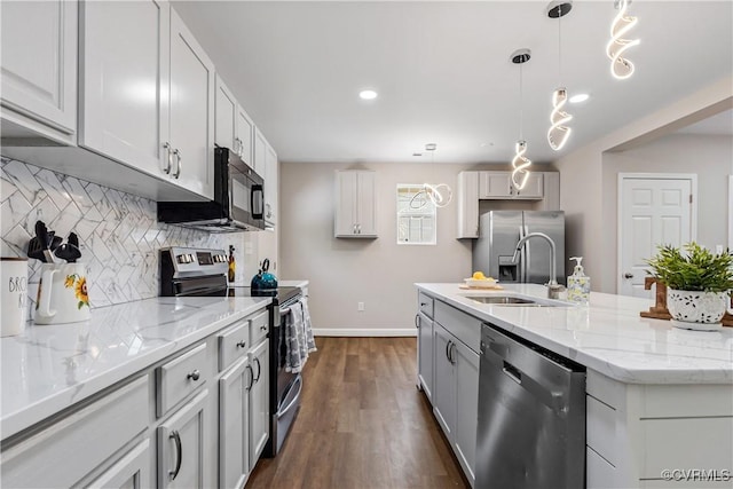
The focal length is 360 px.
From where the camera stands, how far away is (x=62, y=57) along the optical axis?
929 millimetres

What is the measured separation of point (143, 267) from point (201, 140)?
726 mm

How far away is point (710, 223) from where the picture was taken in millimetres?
4082

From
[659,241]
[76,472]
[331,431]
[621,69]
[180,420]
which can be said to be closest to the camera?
[76,472]

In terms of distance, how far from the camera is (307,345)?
101 inches

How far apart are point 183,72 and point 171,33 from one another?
0.16 meters

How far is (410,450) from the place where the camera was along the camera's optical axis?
2.07 m

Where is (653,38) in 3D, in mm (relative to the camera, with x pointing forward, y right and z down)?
(2195, 1753, -1259)

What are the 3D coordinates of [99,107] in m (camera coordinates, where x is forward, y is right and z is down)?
(1.06, -0.79, -0.40)

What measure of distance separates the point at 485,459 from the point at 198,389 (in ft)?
3.50

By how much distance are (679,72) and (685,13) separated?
820mm

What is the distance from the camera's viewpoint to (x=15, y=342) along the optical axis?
903mm

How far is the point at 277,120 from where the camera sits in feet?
11.7

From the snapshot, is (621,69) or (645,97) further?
(645,97)

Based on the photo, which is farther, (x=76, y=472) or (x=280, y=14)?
(x=280, y=14)

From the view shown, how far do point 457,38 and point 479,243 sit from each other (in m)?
3.12

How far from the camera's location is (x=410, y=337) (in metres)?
5.09

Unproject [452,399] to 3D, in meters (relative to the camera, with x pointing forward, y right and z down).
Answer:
(1.92, 0.46, 0.83)

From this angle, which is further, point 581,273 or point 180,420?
point 581,273

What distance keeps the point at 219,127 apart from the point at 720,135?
17.6 ft

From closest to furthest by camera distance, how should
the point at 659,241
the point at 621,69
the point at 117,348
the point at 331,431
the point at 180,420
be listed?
the point at 117,348 → the point at 180,420 → the point at 621,69 → the point at 331,431 → the point at 659,241

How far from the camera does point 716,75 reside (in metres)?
2.63

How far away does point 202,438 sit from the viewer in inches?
46.2
